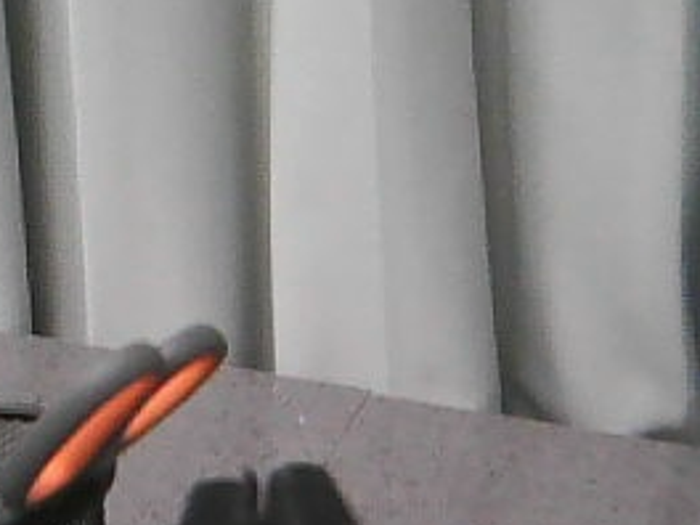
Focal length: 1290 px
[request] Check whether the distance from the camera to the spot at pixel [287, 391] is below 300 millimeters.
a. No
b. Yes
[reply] a.
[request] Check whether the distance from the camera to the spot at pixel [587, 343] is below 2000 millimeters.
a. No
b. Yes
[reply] b.
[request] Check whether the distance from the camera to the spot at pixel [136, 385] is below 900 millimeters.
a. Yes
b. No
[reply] a.
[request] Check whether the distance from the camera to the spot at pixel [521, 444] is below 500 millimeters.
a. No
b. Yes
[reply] a.
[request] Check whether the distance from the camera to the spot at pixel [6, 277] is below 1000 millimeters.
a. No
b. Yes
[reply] b.
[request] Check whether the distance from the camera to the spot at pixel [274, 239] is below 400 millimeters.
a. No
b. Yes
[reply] a.
